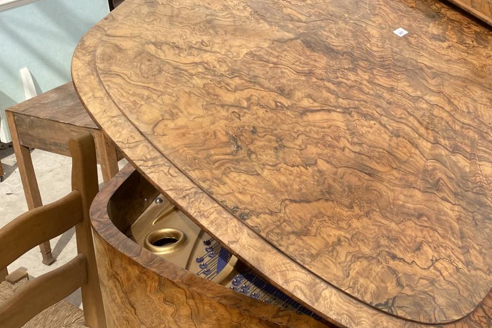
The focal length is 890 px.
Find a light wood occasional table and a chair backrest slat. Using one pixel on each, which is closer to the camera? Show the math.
Light wood occasional table: at (54, 137), depth ≈ 331.7 cm
Chair backrest slat: at (20, 238), depth ≈ 221.4 cm
Compare the depths: 221.4 < 331.7
Closer: chair backrest slat
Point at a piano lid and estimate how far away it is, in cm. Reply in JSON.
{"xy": [354, 102], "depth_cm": 207.9}
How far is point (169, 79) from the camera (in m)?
2.04
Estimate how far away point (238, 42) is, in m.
2.17
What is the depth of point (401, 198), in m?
1.91
